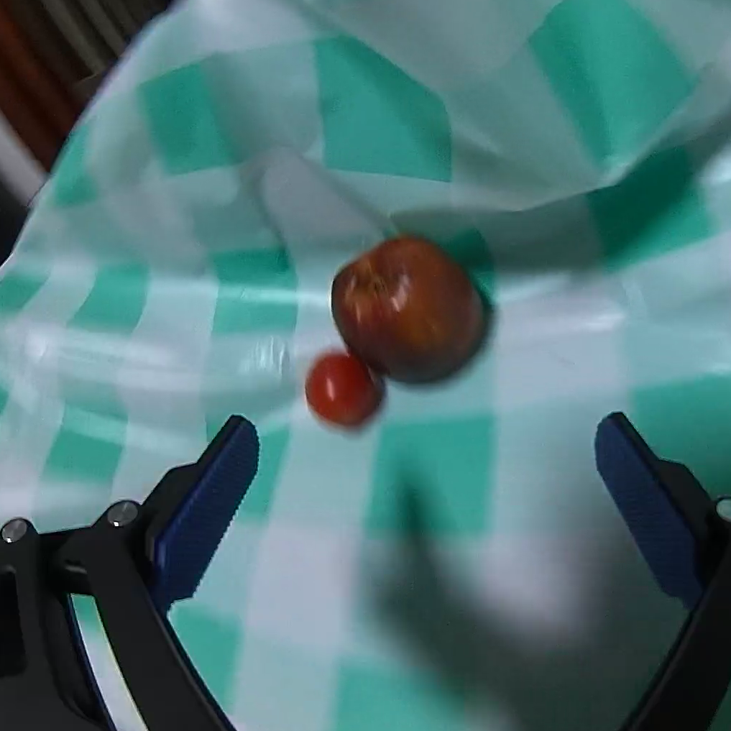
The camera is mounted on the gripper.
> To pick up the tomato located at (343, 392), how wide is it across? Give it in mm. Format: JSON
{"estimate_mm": 36}
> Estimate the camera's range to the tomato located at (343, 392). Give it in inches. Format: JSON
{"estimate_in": 7.6}
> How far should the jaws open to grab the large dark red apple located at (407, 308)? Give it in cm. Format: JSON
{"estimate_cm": 6.0}
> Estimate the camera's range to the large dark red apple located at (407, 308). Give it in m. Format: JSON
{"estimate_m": 0.177}
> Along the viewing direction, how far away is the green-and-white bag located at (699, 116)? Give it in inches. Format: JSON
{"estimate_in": 5.6}
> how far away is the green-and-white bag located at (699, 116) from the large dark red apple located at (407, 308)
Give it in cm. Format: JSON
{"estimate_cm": 14.4}
